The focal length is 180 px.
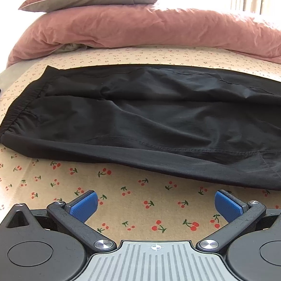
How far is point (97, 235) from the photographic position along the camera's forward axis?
6.6 centimetres

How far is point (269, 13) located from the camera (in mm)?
1524

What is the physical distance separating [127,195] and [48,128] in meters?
0.188

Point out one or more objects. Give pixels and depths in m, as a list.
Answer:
- gathered elastic waistband [18,108]: 0.335 m
- cherry-print bedsheet [132,198]: 0.209 m

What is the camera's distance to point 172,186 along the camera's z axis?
220 mm

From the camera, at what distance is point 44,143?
0.236 m

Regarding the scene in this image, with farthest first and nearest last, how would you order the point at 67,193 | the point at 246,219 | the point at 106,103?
1. the point at 106,103
2. the point at 67,193
3. the point at 246,219

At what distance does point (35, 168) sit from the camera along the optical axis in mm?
236

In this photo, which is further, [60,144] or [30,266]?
[60,144]

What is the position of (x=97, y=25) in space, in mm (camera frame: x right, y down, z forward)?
(-170, -429, 559)

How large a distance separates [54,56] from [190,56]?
1.747 ft

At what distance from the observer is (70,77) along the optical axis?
0.403 m

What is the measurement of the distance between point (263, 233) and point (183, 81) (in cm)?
35.6

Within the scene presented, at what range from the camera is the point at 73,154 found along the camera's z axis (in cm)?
22.5

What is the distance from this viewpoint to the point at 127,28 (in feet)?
1.831

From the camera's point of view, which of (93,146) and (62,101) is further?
(62,101)

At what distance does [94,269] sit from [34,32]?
866 millimetres

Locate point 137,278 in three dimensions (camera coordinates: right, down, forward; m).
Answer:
(-0.002, 0.041, 0.042)
